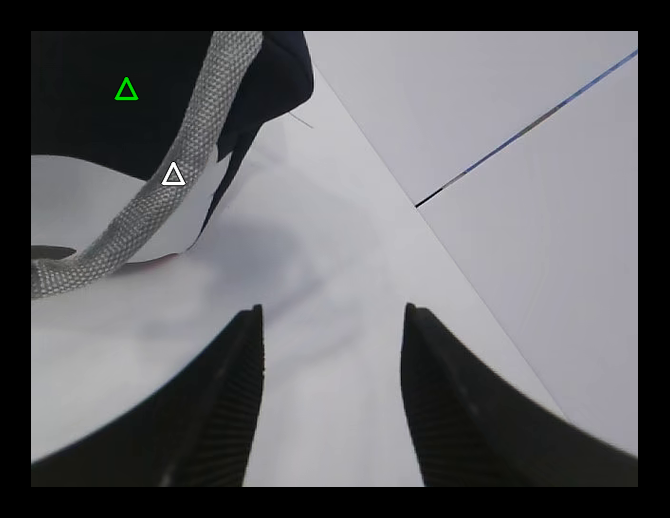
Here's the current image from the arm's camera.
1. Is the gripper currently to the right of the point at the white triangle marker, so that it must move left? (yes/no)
Yes
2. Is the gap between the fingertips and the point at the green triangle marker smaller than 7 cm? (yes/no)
No
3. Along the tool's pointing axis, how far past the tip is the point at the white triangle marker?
8.4 cm
